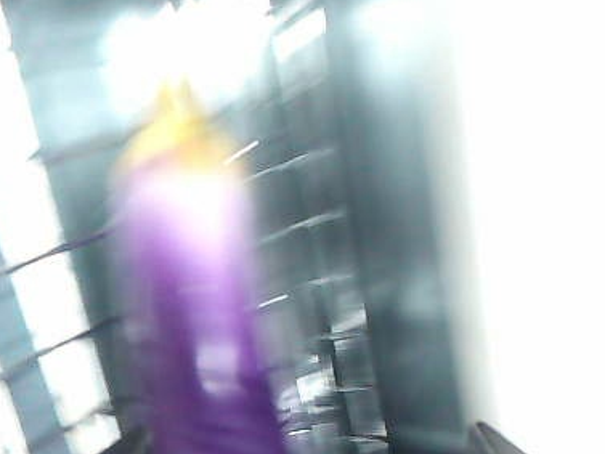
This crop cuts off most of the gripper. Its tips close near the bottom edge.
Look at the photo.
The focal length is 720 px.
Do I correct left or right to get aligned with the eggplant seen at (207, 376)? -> left
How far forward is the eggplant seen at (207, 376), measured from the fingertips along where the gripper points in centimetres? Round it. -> 5
